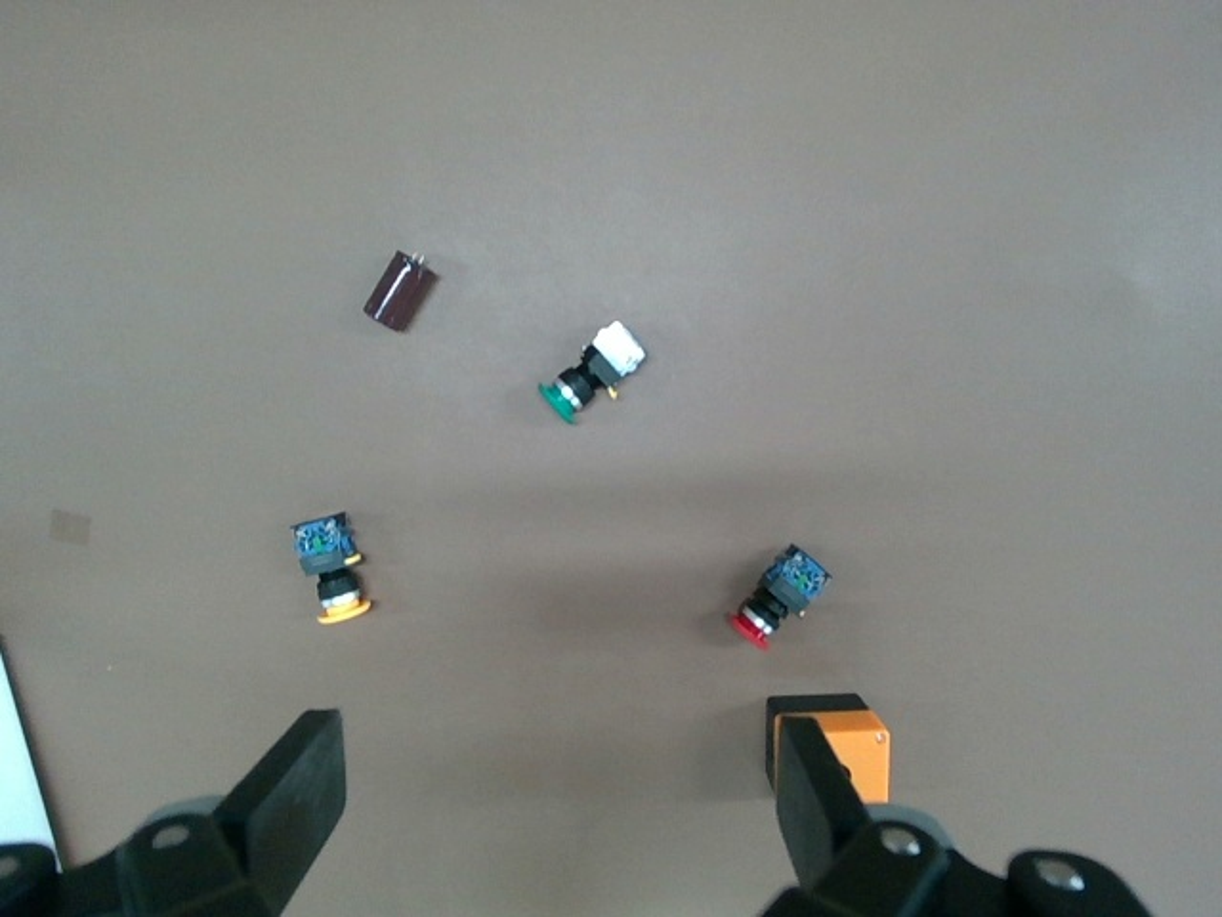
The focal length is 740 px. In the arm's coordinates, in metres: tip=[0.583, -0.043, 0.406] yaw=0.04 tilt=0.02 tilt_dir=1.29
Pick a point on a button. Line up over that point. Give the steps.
Button: pixel (329, 566)
Spot straight below the gripper: (594, 486)
Gap right in the image ≈ -0.196 m
Gap up in the image ≈ -0.053 m
Image right, in the arm's axes = (cos(yaw), sin(yaw)) = (cos(0.04), sin(0.04)) = (0.999, 0.040)
Image up, in the arm's axes = (-sin(yaw), cos(yaw)) = (-0.040, 0.999)
Move = gap right × image right + gap up × image up = -0.196 × (0.999, 0.040) + (-0.053) × (-0.040, 0.999) = (-0.194, -0.061) m
Goal = tip + move = (0.583, -0.043) + (-0.194, -0.061) = (0.389, -0.104) m
Distance to move = √((-0.194)² + (-0.061)²) = 0.203 m
Lined up already (within 0.02 m)? 0.203 ≥ 0.02, so no
